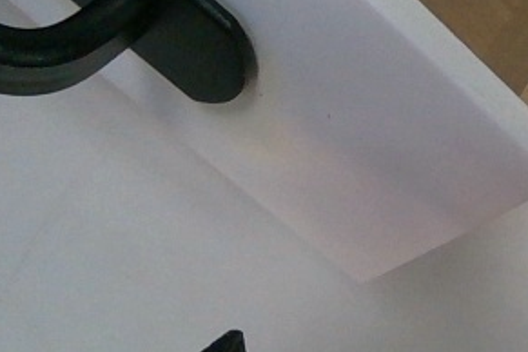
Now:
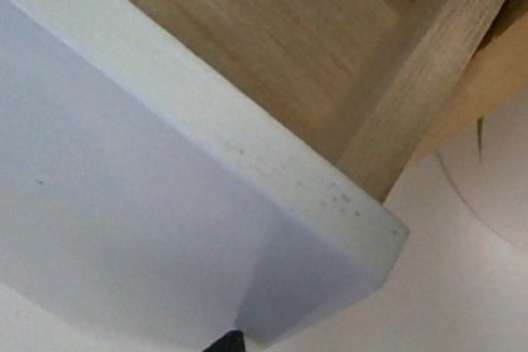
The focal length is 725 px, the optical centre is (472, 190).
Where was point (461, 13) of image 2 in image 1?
out of view
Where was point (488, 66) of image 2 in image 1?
out of view
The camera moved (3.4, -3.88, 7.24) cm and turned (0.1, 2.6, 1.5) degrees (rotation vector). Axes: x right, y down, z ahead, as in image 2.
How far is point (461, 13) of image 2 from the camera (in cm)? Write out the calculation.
Match in image 1: out of view, so can't triangulate
Depth by eye ≈ 13.1 cm
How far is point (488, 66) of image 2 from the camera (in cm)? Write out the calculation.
Match in image 1: out of view, so can't triangulate
Depth by eye ≈ 14.5 cm
